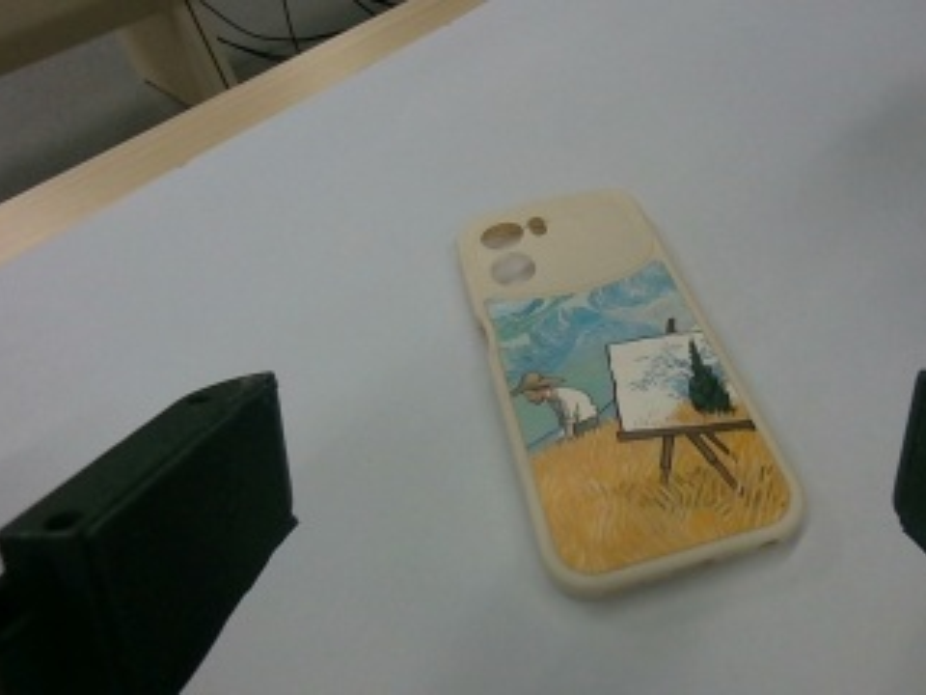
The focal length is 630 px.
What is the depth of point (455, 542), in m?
0.190
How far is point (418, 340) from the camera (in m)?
0.246
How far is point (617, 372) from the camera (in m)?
0.212
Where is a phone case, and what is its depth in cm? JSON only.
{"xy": [661, 490], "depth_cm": 18.3}
